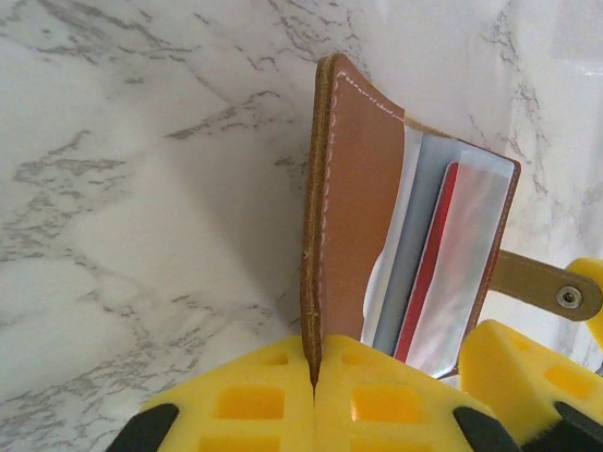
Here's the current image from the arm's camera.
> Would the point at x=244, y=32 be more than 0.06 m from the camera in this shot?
Yes
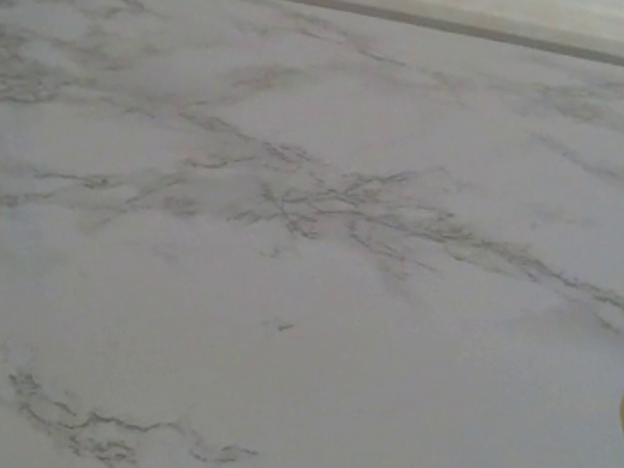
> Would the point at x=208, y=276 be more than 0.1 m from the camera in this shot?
Yes
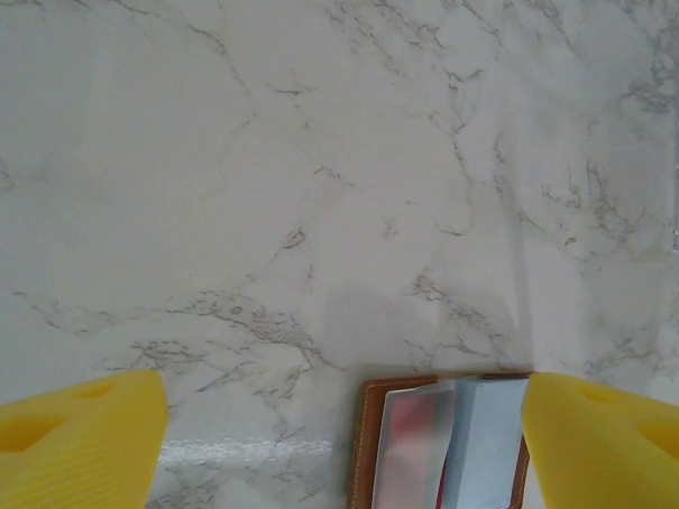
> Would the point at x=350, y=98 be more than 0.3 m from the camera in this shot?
No
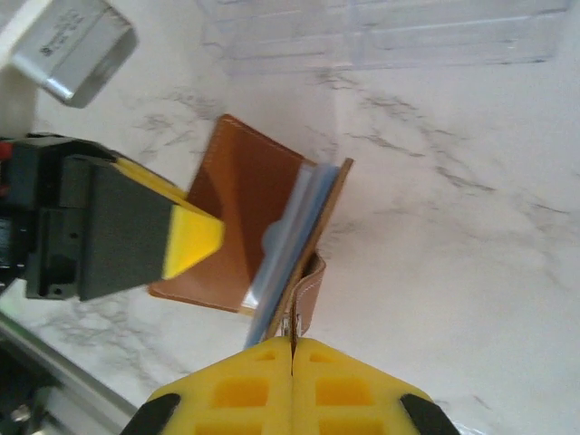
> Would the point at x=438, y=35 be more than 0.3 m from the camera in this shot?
No
